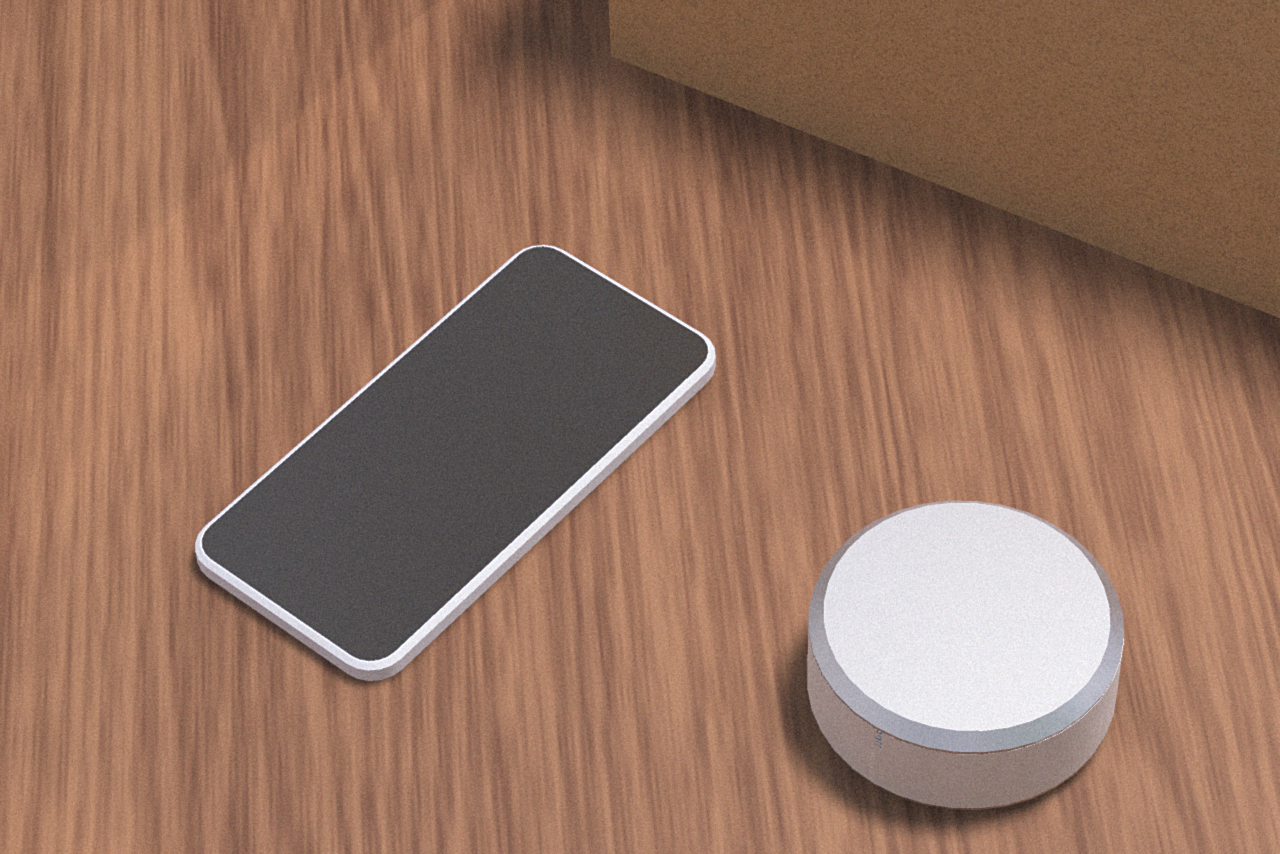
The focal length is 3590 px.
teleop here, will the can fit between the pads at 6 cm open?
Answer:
No.
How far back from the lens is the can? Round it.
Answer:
From the viewpoint of this photo, the can is 96 cm away.
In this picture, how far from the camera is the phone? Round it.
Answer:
Seen from the camera, the phone lies at a depth of 104 cm.
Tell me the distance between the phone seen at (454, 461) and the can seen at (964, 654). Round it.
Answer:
The Euclidean distance from the phone seen at (454, 461) to the can seen at (964, 654) measures 17 cm.
